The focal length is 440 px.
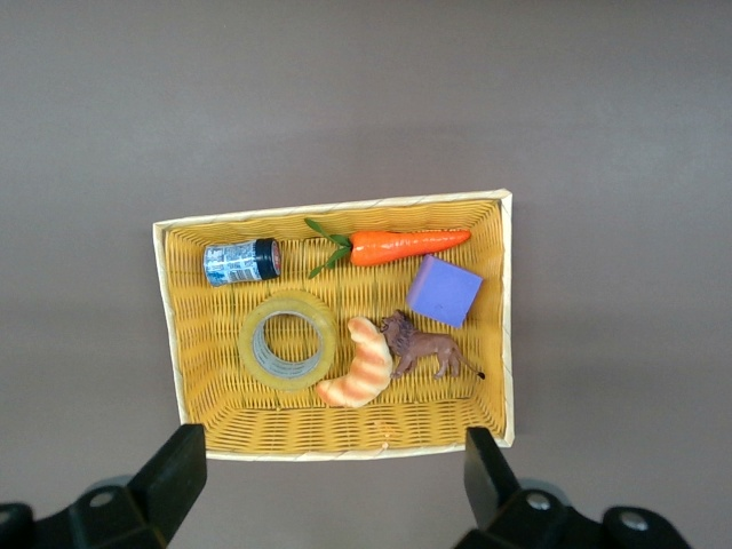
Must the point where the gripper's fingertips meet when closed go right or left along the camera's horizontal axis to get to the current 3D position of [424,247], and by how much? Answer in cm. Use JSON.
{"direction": "right", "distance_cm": 7.6}

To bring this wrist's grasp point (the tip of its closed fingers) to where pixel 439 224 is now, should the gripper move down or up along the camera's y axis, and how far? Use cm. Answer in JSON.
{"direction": "up", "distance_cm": 12.0}

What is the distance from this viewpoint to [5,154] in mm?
535

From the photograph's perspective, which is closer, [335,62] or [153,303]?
[335,62]

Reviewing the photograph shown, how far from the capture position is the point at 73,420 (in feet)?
1.895

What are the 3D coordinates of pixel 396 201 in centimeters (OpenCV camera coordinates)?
(2.9, -7.9, 46.8)

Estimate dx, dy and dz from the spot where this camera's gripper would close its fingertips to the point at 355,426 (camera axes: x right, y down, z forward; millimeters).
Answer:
(-6, 124, 377)

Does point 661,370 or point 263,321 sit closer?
point 263,321

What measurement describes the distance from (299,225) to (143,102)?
0.243m

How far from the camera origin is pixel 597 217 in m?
0.530

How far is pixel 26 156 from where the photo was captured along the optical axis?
535mm

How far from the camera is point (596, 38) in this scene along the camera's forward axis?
1.653ft

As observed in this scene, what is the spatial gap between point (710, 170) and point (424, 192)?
34.0 centimetres

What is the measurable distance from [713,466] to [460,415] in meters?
0.342

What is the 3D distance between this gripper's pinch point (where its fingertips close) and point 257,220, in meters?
0.356

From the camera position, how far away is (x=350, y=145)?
52.5 cm

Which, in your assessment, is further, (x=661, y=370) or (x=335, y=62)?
(x=661, y=370)

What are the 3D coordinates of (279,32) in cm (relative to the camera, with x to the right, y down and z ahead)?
(-10.3, -28.3, 51.0)

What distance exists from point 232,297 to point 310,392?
0.155 meters

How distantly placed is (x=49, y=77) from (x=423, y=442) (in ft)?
2.024

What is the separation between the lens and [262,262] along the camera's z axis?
496 mm

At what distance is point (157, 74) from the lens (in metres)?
0.519

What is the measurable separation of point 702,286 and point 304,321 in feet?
1.614

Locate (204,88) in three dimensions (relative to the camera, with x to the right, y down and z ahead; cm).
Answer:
(-19.5, -22.2, 52.0)

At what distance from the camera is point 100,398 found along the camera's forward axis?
22.56 inches
